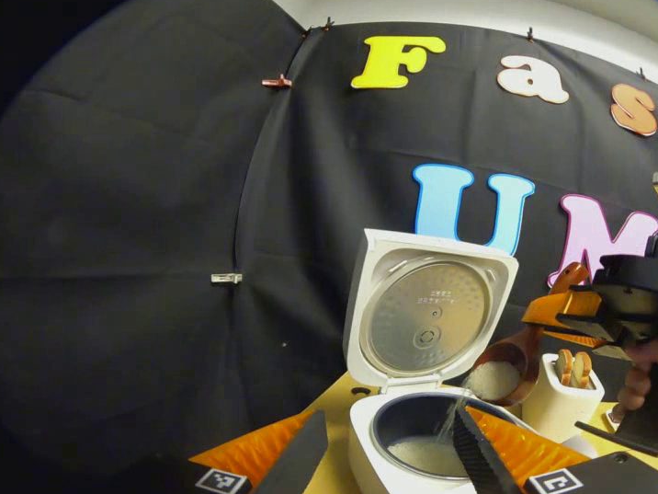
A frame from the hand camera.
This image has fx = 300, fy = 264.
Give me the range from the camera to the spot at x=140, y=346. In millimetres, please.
~589 millimetres.
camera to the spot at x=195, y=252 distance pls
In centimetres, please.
~75.0 centimetres.
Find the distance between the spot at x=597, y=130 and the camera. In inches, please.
~20.9 inches.
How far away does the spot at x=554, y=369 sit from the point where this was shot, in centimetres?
~41.1 centimetres.
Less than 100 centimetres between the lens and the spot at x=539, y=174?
Yes.
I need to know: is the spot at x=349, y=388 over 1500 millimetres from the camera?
No.
